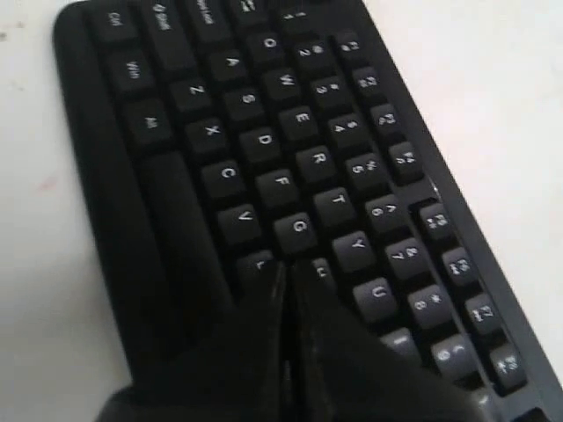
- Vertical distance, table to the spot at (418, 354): 23 mm
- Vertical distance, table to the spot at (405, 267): 22 mm
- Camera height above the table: 178 mm
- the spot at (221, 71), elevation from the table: 20 mm
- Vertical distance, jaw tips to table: 56 mm
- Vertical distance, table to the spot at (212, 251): 19 mm
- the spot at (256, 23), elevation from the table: 20 mm
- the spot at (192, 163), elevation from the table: 17 mm
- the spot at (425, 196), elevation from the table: 19 mm
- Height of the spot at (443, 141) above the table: 0 mm
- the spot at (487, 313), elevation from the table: 24 mm
